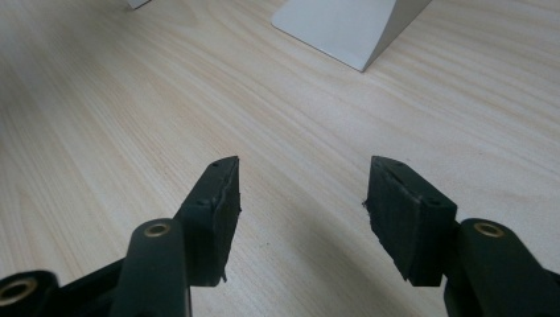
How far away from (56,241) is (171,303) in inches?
6.72

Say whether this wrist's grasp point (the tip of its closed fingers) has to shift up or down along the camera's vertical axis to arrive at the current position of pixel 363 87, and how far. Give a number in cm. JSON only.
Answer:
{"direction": "up", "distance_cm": 4.8}

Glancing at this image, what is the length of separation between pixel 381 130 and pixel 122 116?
0.172 m

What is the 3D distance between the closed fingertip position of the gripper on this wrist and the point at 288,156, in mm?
48

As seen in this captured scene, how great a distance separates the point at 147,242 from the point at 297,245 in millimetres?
89

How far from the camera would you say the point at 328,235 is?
13.8 cm

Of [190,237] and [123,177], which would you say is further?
[123,177]

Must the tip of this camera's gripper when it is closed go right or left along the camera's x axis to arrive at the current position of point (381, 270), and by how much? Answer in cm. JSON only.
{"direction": "right", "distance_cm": 3.6}

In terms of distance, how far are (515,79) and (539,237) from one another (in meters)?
0.082

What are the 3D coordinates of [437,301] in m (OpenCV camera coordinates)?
(0.065, 0.059, 0.116)

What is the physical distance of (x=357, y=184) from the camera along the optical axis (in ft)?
0.477

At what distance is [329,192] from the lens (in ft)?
0.482

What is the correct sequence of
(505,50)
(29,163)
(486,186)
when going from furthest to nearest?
(29,163), (505,50), (486,186)

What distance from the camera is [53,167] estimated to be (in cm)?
19.6

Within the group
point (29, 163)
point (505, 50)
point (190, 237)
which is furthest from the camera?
point (29, 163)

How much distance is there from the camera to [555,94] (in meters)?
0.143

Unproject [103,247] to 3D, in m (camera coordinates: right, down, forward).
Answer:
(-0.100, 0.051, 0.162)

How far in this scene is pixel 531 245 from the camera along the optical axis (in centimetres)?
11.9

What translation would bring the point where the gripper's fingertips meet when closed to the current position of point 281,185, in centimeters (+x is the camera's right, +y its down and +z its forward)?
(-0.7, 0.8, 4.1)

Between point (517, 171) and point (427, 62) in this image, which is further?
point (427, 62)

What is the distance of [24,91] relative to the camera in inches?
9.33

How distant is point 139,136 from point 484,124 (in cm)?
20.1

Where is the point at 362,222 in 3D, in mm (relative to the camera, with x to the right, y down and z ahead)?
(40, 31, 137)

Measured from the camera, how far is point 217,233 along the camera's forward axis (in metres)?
0.073

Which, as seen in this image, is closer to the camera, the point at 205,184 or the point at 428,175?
the point at 205,184

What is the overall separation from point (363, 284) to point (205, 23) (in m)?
0.210

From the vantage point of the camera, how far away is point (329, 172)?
0.496 feet
